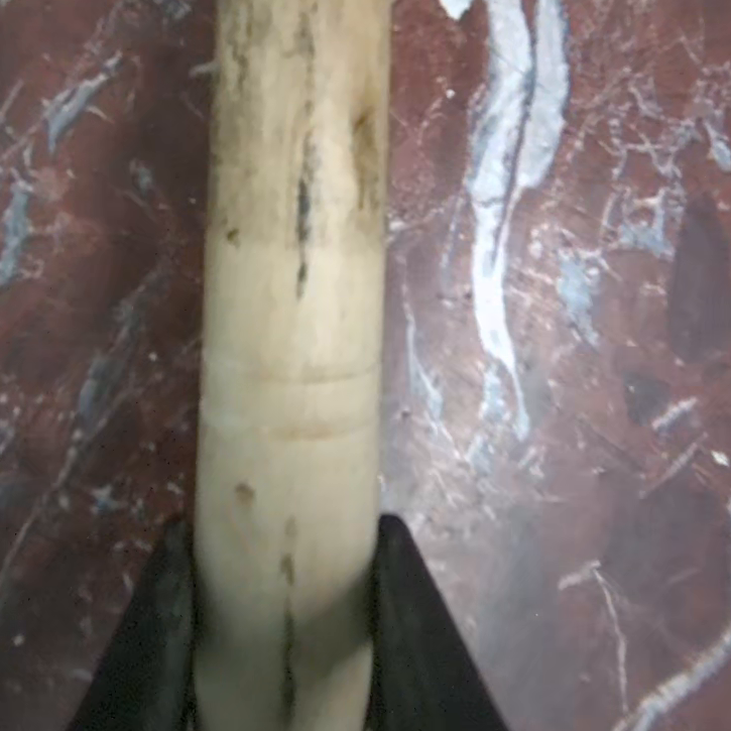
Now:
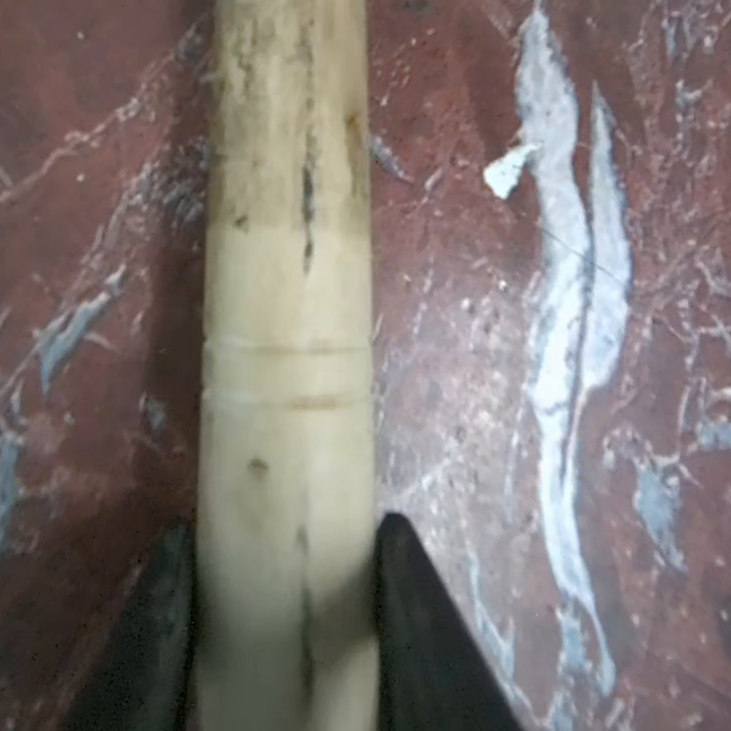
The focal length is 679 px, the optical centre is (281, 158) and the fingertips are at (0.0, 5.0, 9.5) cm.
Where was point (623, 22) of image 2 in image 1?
out of view
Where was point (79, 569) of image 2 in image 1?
[76, 294]
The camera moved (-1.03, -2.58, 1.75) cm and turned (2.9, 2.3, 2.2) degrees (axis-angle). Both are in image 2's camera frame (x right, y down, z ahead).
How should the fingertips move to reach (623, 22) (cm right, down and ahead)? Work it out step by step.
Same point in image 1: out of view, so can't triangulate
Depth: about 12.3 cm
Right of the camera: about 6.2 cm
Down from the camera: about -2.3 cm
Offset = (right, down, depth) - fingertips = (6.2, -2.3, 12.3) - (0.0, 5.0, 9.5) = (6.2, -7.3, 2.8) cm
Is that point where the fingertips would close? no
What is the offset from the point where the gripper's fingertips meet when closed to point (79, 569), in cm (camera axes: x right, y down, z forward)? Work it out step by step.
Same point in image 1: (76, 294)
Lens distortion: small
With the camera's turn undone = (76, 294) rotated by (-2.9, -2.3, -2.2) degrees = (49, 341)
Disparity in y = 341 - 569 = -228 px
Pixels from centre = 341 - 158 = 183 px
Depth = (focal length * move down - pixels from centre * move ahead) / disparity = (679 * (-2.58) - 183 * 1.75) / (-228) = (-1751.82 - 320.25) / (-228) = -2072.07 / (-228) = 9.1 cm
Right of the camera: about -2.7 cm
Down from the camera: about 5.1 cm
Offset = (right, down, depth) - fingertips = (-2.7, 5.1, 9.1) - (0.0, 5.0, 9.5) = (-2.7, 0.1, -0.4) cm
Is that point where the fingertips would close? maybe
